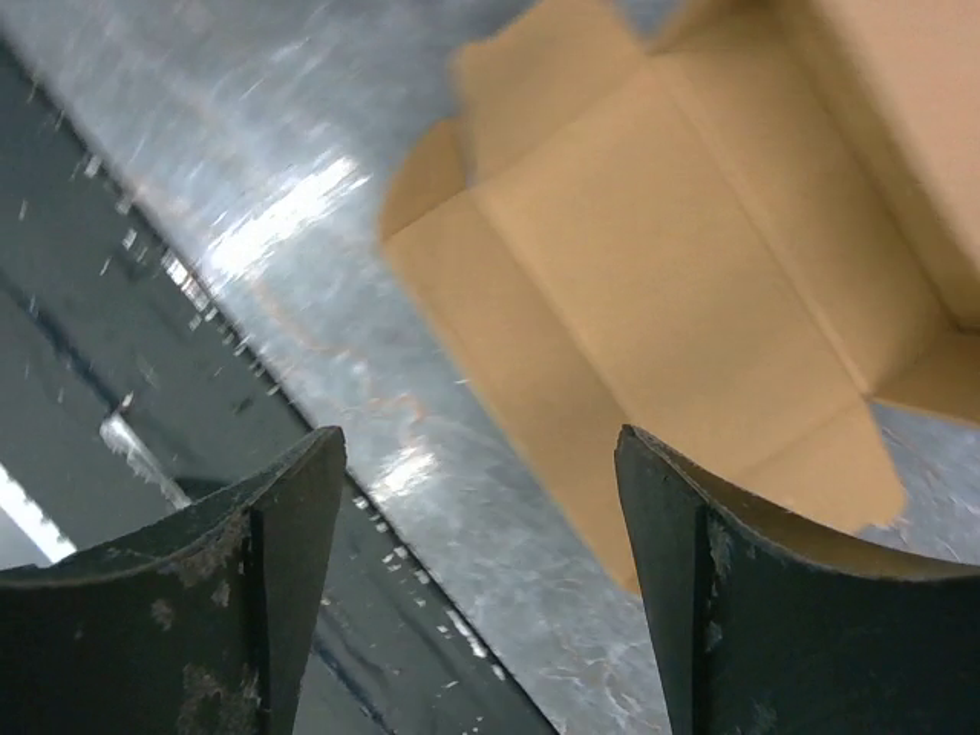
**Say how far the tool tip is from the brown paper box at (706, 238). Roughly is fine.**
It measures 158 millimetres.

